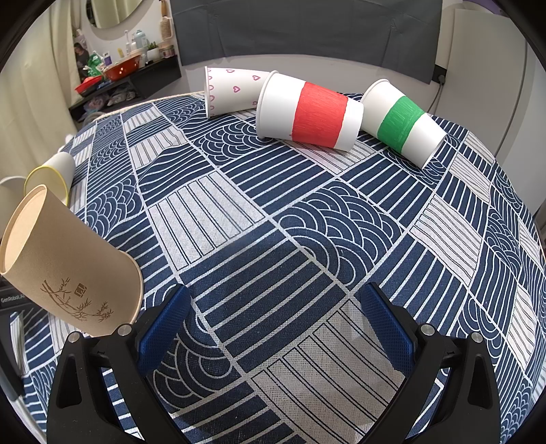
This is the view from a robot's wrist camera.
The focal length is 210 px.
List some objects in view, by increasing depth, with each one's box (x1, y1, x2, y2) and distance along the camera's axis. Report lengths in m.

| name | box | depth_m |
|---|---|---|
| red striped paper cup | [256, 73, 363, 151] | 0.157 |
| yellow rimmed paper cup | [361, 79, 446, 168] | 0.164 |
| paper cup with hearts | [204, 67, 269, 118] | 0.212 |

